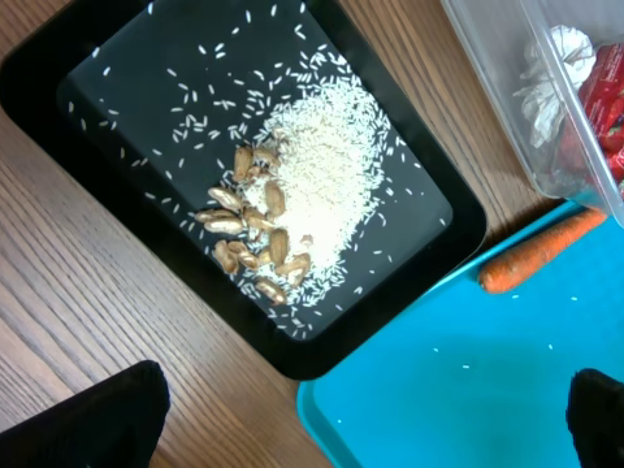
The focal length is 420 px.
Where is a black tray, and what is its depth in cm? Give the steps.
Location: (51, 73)
Edge pixels: (152, 249), (357, 32)
Span in pixels = √((357 − 152)² + (249 − 32)²) = 299 px
True span ≈ 19.8 cm
Depth = focal length × true span ÷ span in pixels = 420 × 19.8 ÷ 299 = 27.8 cm
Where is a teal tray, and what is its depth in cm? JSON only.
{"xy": [443, 397], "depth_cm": 37.5}
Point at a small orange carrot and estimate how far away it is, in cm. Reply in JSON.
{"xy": [507, 271], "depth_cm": 32.7}
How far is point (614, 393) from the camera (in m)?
0.080
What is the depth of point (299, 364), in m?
0.317
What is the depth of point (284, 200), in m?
0.296
